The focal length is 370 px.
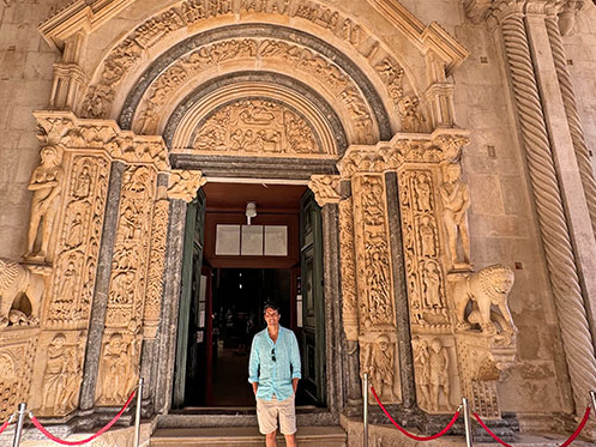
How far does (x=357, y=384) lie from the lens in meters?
4.54

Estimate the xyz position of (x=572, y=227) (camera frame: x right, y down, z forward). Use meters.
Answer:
(3.27, 0.02, 4.65)

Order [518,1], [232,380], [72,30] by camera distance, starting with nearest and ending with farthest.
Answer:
[72,30] < [518,1] < [232,380]

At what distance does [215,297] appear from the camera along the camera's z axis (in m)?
13.2

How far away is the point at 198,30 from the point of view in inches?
194

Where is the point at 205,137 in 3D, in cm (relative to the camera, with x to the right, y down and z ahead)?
(-134, -126, 524)

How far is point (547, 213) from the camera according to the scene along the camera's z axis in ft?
15.3

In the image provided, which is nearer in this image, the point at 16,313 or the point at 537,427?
the point at 16,313

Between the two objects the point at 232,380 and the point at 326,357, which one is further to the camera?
the point at 232,380

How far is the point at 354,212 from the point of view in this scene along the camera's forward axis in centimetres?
493

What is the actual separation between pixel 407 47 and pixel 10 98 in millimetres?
5158

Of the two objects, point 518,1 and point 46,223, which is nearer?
point 46,223

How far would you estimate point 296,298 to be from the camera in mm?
7031

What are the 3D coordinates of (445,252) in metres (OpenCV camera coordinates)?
(1.66, 0.31, 4.36)

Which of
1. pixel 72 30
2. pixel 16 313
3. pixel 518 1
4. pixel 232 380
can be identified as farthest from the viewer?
pixel 232 380

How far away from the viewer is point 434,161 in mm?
4580

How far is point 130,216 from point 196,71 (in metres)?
2.25

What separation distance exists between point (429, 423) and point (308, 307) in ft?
7.22

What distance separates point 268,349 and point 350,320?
164 centimetres

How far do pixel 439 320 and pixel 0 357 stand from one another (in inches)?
169

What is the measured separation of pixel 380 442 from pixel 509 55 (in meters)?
5.17

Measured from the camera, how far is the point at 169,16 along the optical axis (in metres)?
4.73

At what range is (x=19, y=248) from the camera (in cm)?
406
